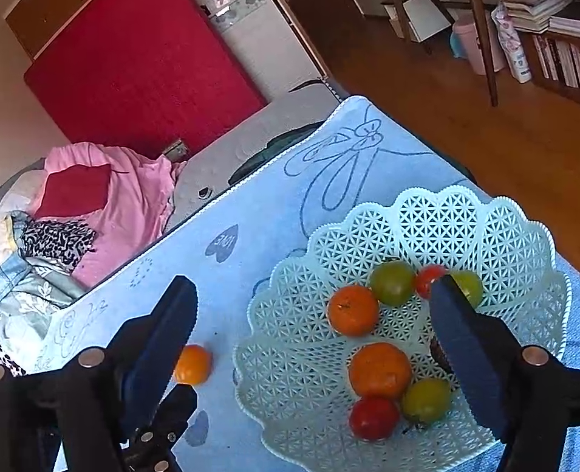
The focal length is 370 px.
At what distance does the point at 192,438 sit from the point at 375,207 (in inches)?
10.44

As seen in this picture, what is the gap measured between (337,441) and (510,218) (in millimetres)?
175

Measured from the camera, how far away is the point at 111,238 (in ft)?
4.863

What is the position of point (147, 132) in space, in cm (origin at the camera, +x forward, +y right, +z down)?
(305.7, -127.9, -88.4)

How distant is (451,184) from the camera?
0.336 metres

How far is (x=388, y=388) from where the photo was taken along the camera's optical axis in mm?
204

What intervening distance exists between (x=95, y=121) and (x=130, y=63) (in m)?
0.664

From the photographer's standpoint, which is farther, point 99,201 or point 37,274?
point 99,201

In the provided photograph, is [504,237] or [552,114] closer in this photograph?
[504,237]

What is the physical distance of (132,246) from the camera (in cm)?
153.6

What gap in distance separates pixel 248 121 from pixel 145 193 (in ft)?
2.642

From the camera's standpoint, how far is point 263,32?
3.009 m

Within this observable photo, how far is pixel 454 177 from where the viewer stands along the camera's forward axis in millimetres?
340

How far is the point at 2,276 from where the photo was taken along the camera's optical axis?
1116mm

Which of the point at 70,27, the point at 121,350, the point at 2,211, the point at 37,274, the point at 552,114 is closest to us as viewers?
the point at 121,350

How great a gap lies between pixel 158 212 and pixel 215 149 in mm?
590

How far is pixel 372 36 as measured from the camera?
367.4 cm

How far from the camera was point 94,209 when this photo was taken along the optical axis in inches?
67.42

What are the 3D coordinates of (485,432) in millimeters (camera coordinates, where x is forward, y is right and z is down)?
(141, 89, 96)

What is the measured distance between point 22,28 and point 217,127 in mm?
2480

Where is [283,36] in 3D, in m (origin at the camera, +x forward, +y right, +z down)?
(3.062, -0.078, -1.799)

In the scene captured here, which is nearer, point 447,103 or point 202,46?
point 447,103

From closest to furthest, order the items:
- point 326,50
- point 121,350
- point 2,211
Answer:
1. point 121,350
2. point 2,211
3. point 326,50
